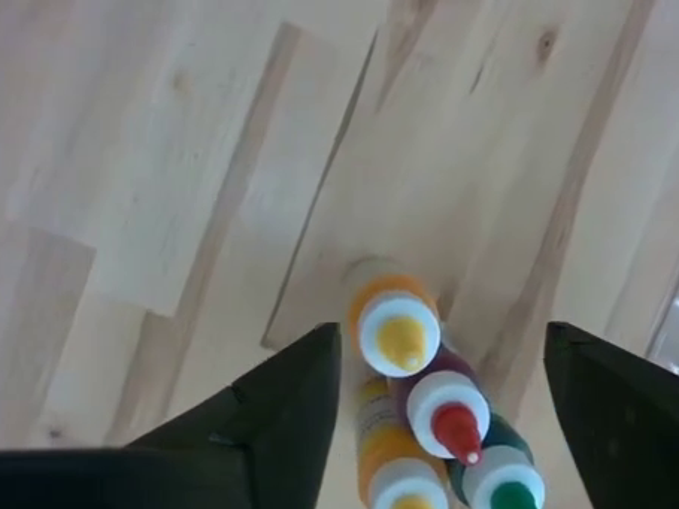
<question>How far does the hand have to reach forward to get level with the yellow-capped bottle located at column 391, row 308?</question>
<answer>1.9 inches</answer>
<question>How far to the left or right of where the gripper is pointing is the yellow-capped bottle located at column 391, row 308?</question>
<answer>Left: 0.6 inches</answer>
